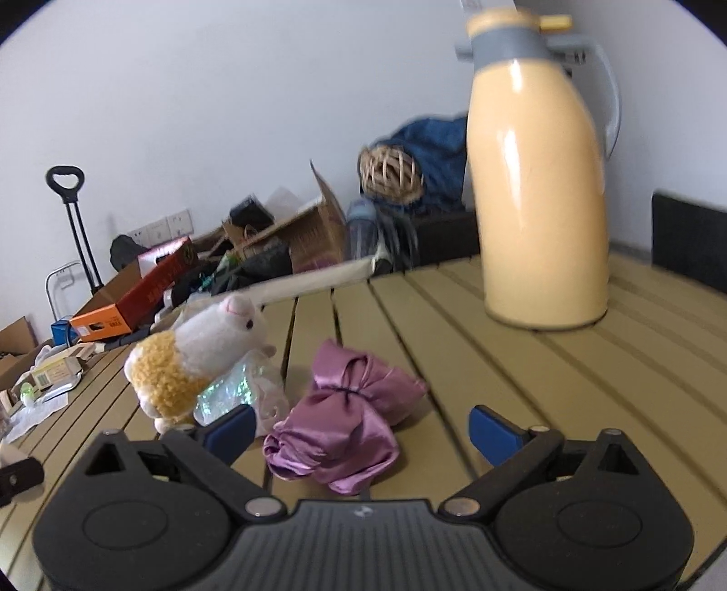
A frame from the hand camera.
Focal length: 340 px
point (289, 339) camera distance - 40.2 centimetres
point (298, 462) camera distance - 14.9 centimetres
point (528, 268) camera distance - 27.6 centimetres
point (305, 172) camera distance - 100.3 centimetres
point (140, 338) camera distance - 57.1 centimetres
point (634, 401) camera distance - 17.4 centimetres
